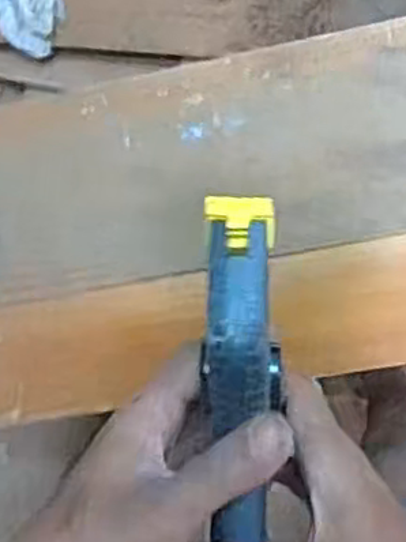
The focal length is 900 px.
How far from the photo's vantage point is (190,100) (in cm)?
64.3

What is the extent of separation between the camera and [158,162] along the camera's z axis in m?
0.659

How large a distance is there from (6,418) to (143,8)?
610 mm

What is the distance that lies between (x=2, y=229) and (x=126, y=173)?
0.110m

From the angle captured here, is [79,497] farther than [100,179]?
No

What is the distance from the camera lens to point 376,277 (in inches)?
25.63

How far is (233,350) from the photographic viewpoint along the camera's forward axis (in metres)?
0.355

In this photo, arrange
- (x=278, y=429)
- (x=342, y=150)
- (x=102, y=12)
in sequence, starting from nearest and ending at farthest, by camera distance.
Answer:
(x=278, y=429) < (x=342, y=150) < (x=102, y=12)

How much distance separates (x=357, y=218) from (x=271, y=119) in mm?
93

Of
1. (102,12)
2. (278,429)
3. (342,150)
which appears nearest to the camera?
(278,429)

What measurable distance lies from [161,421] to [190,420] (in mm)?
15

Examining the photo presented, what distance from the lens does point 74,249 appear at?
2.298 ft

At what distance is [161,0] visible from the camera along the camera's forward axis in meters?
1.140

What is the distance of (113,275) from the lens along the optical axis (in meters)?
0.697

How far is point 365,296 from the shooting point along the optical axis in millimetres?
653

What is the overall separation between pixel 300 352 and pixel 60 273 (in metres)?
0.197

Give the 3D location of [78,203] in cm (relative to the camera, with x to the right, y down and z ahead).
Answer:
(-9.3, -5.1, 68.9)

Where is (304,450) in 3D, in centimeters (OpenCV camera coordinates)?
(4.6, 8.2, 40.8)

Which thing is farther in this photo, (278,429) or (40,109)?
(40,109)

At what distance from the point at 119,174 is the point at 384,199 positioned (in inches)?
7.73

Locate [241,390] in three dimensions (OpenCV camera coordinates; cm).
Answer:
(1.6, 4.7, 35.8)

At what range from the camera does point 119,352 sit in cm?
71.0

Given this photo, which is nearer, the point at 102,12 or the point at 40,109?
the point at 40,109
